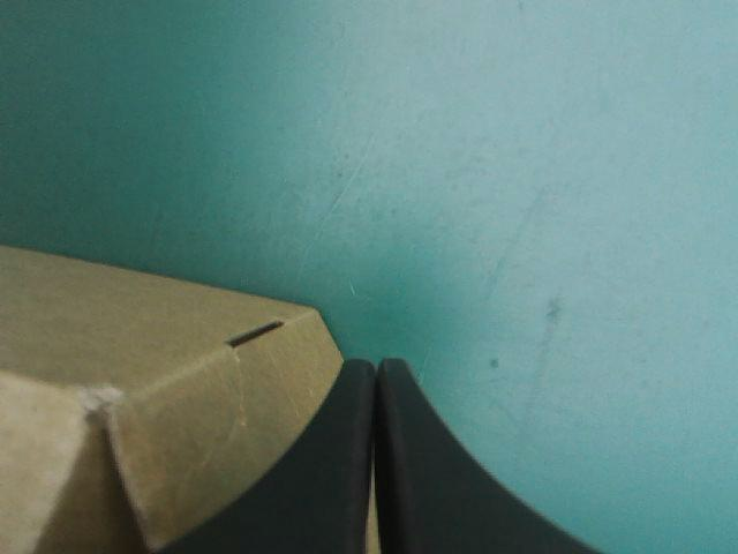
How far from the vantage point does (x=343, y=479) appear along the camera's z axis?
0.075 metres

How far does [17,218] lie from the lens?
0.921 ft

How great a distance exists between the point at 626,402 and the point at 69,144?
11.44 inches

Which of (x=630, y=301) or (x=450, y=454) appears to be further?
(x=630, y=301)

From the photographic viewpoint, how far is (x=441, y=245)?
0.269 meters

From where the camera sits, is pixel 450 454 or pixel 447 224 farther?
pixel 447 224

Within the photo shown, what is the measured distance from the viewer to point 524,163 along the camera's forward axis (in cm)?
26.7

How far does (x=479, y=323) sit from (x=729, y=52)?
0.168 m

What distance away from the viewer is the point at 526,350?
0.876 ft

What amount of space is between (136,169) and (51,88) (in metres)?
0.057

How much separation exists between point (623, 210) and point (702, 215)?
0.035 metres

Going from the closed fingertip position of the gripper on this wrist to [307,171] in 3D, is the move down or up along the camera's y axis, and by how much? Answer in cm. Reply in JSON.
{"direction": "up", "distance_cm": 7.0}

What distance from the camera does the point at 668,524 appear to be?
0.865ft

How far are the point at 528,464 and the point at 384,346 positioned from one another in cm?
8.6

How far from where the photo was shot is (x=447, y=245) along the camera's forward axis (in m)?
0.269

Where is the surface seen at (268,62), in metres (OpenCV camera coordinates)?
(-0.047, -0.089, 0.273)

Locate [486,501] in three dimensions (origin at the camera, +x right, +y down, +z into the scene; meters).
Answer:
(0.015, 0.031, 0.071)

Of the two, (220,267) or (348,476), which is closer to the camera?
(348,476)

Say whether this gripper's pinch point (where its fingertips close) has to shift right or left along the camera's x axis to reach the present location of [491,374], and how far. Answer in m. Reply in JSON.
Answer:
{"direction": "right", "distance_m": 0.057}

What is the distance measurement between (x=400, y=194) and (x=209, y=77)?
10.8 centimetres

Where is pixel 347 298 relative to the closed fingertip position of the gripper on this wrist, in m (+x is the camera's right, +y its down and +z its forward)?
(-0.011, -0.009, 0.149)

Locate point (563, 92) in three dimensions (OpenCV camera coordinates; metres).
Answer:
(0.091, -0.073, 0.266)

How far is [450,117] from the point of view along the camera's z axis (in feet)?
0.881

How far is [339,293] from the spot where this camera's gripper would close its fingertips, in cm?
15.1

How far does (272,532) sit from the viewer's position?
6.2 cm
